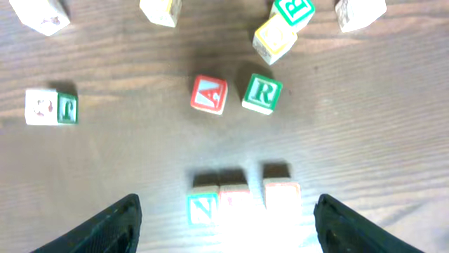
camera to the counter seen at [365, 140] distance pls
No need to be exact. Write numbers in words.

Twenty-four centimetres

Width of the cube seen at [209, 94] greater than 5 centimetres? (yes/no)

No

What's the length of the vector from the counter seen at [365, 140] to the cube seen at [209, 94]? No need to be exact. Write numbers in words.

Seventeen centimetres

